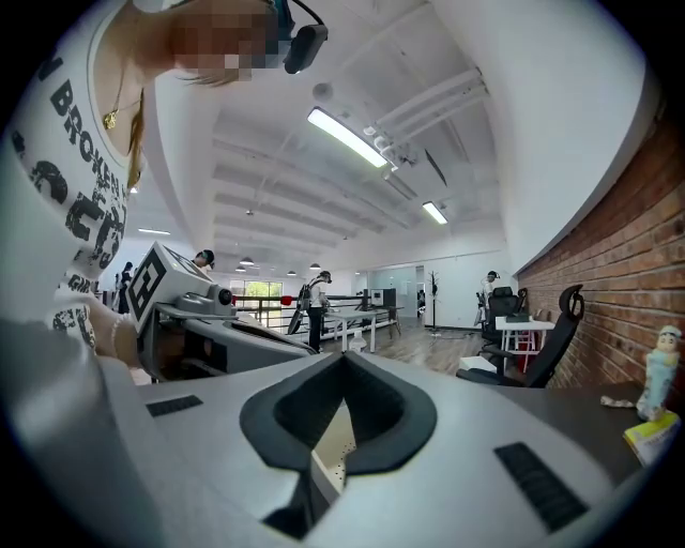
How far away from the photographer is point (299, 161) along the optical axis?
257.3cm

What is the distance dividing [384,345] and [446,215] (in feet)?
12.54

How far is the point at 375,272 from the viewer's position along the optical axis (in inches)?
237.83

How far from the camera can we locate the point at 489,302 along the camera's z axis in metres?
2.26

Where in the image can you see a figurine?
[665, 368]

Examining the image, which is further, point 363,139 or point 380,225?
point 380,225

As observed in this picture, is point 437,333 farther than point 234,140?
Yes

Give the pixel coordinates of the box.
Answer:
(332,443)

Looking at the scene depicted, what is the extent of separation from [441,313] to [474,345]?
5.823 ft

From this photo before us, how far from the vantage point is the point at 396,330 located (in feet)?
15.41

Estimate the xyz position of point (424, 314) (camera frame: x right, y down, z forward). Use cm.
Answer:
(256.8, 133.4, 480.8)

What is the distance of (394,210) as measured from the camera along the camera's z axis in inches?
175.42

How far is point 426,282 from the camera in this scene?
481.9 cm

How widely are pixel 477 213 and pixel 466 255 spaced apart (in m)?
1.23

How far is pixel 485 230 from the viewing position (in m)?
3.57

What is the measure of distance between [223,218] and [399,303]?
666.6cm

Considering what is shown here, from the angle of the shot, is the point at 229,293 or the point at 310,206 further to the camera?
the point at 310,206

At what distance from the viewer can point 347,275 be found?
593.9 cm

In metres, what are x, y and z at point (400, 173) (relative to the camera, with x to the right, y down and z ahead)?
(0.829, -1.459, 2.095)
